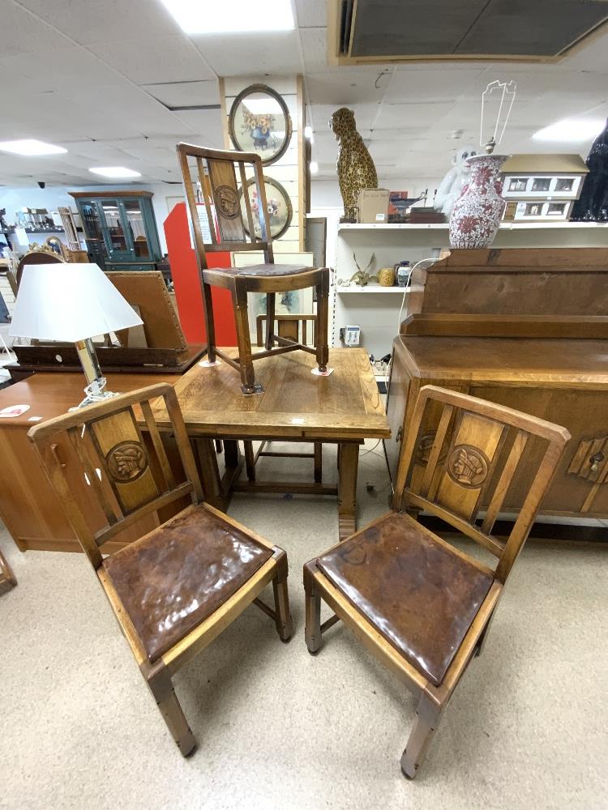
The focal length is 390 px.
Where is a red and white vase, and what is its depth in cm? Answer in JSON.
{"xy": [479, 204], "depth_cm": 133.1}
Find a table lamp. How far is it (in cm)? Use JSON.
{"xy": [72, 313], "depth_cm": 109.2}
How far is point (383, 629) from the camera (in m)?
0.867
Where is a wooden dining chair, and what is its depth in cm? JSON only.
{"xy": [427, 570], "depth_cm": 96.8}
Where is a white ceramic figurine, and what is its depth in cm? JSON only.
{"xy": [454, 181], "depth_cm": 173.1}
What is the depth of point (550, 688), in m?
1.081
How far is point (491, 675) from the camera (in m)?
1.109
